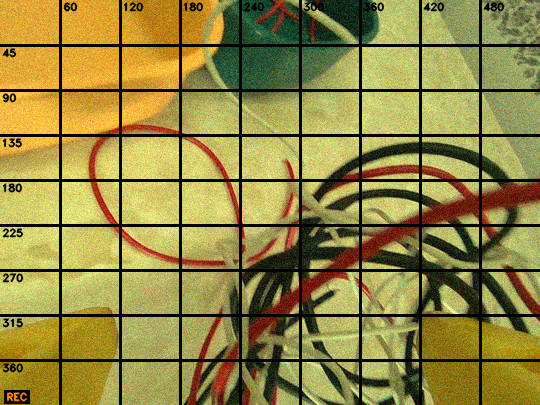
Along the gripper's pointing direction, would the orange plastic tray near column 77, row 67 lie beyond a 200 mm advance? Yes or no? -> No
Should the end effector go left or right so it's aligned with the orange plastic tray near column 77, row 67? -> I'd say left.
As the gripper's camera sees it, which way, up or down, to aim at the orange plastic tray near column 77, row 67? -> Should be up.
